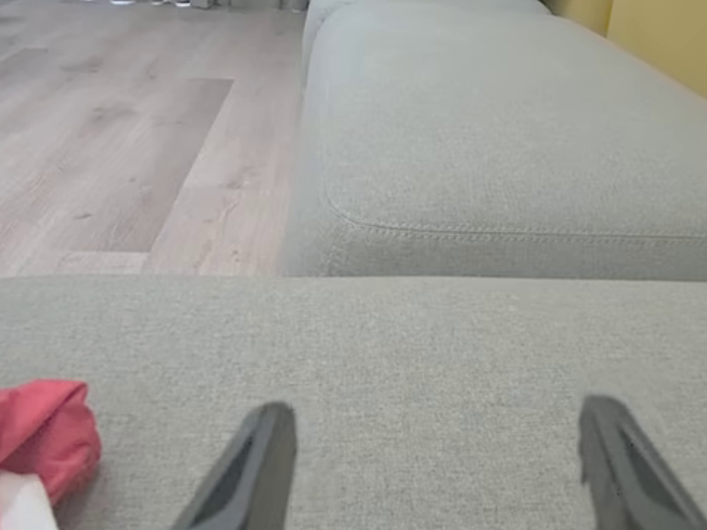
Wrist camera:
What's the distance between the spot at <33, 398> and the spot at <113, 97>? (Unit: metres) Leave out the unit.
2.045
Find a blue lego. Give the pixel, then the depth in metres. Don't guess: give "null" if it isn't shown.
null
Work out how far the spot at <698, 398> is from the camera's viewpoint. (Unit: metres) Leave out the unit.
0.311
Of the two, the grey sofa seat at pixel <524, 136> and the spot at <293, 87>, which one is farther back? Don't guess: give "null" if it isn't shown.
spot at <293, 87>
